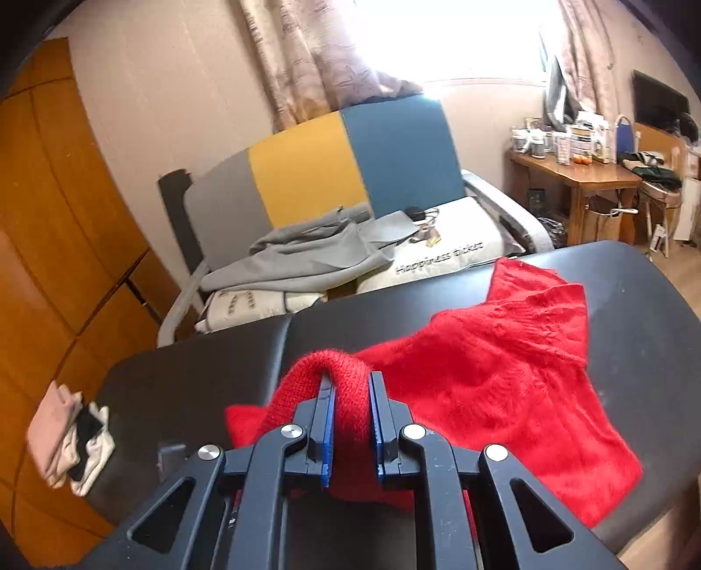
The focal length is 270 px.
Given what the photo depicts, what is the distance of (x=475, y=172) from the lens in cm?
112.5

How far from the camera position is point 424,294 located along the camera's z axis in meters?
0.52

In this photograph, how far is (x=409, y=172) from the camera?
87.0 cm

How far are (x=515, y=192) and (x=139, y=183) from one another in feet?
6.70

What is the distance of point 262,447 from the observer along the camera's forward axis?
0.232 ft

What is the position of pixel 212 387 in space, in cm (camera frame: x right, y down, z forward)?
(-29.6, 17.3, 50.9)

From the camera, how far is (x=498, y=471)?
0.06 metres

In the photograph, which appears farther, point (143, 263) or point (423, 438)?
point (143, 263)

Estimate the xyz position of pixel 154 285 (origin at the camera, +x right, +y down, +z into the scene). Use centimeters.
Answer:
(-113.9, -13.0, 127.1)

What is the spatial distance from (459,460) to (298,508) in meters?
0.33

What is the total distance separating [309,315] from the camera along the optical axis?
1.913 feet

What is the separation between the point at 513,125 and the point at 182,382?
1.67 m

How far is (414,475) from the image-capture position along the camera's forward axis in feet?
0.21

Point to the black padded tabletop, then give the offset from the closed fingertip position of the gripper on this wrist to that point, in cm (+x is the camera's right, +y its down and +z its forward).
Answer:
(197, 377), offset (-36.0, 12.9, 41.9)

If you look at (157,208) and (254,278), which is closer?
(254,278)

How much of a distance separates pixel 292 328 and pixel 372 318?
0.575ft

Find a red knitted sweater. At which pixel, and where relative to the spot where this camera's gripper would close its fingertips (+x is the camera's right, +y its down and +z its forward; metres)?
[491,390], offset (0.188, 0.075, 0.185)

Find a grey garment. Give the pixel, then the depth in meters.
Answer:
(307,254), 0.873 meters

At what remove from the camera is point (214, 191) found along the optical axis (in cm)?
93.8

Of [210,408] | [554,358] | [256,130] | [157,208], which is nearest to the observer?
[554,358]
